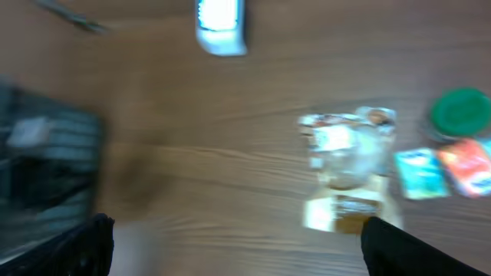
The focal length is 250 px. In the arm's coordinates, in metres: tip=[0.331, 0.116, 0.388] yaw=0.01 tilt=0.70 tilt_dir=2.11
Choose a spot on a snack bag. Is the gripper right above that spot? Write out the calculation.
Snack bag: at (345, 149)
Going straight down, the gripper lands at: (328, 189)
Gap right in the image ≈ 0.032 m
Gap up in the image ≈ 0.066 m
Image right, in the arm's axes = (cos(yaw), sin(yaw)) = (cos(0.01), sin(0.01)) = (1.000, 0.010)
Image up, in the arm's axes = (-sin(yaw), cos(yaw)) = (-0.010, 1.000)
Move = gap right × image right + gap up × image up = 0.032 × (1.000, 0.010) + 0.066 × (-0.010, 1.000) = (0.031, 0.066) m
Goal = tip + move = (0.331, 0.116) + (0.031, 0.066) = (0.362, 0.182) m
Length of the move = √(0.031² + 0.066²) = 0.073 m
Lined up (within 0.02 m)? 0.073 ≥ 0.02, so no
